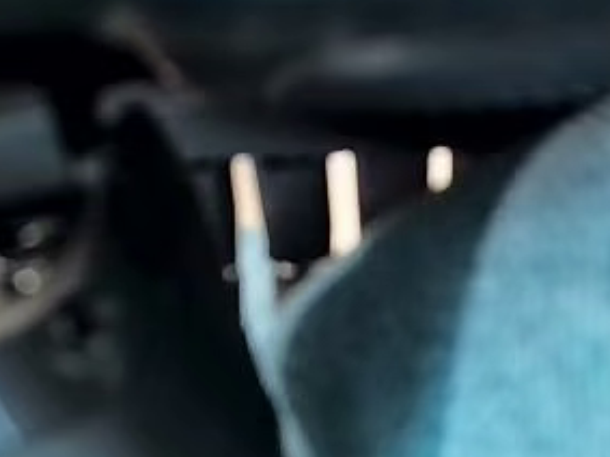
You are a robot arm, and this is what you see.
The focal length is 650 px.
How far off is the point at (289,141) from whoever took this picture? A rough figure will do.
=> 3 inches
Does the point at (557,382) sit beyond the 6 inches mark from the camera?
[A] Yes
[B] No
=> [B] No
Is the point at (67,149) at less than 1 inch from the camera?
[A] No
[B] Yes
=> [A] No
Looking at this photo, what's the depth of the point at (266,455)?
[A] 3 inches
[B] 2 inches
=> [A] 3 inches
